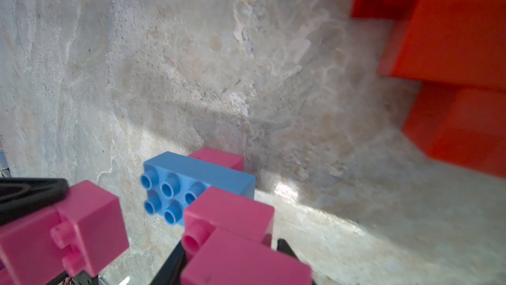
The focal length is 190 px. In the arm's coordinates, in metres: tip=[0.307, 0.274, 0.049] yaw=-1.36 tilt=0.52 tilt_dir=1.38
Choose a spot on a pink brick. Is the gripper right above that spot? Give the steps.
Pink brick: pixel (237, 276)
Going straight down, the gripper lands at: (263, 209)
Error right in the picture ≈ 0.017 m, ignoring height (the point only appears left of the landing spot because of the viewpoint)
Error up in the picture ≈ 0.026 m, ignoring height (the point only appears below the landing spot because of the viewpoint)
Picture right, in the arm's axes = (cos(yaw), sin(yaw)) = (cos(-1.36), sin(-1.36)) = (0.209, -0.978)
Picture up, in the arm's axes = (-sin(yaw), cos(yaw)) = (0.978, 0.209)
Move = error right × picture right + error up × picture up = 0.017 × (0.209, -0.978) + 0.026 × (0.978, 0.209) = (0.029, -0.011) m
New position = tip + move = (0.307, 0.274) + (0.029, -0.011) = (0.336, 0.263) m
Distance to move = √(0.029² + (-0.011)²) = 0.031 m
Lined up (within 0.02 m)? 0.031 ≥ 0.02, so no
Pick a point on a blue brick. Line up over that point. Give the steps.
Blue brick: pixel (177, 177)
Going straight down, the gripper lands at: (263, 209)
Error right in the picture ≈ -0.035 m
Error up in the picture ≈ 0.030 m
Picture right, in the arm's axes = (cos(yaw), sin(yaw)) = (cos(-1.36), sin(-1.36)) = (0.209, -0.978)
Picture up, in the arm's axes = (-sin(yaw), cos(yaw)) = (0.978, 0.209)
Move = error right × picture right + error up × picture up = -0.035 × (0.209, -0.978) + 0.030 × (0.978, 0.209) = (0.022, 0.041) m
New position = tip + move = (0.307, 0.274) + (0.022, 0.041) = (0.329, 0.315) m
Distance to move = √(0.022² + 0.041²) = 0.047 m
Lined up before the move (within 0.02 m)? 0.047 ≥ 0.02, so no
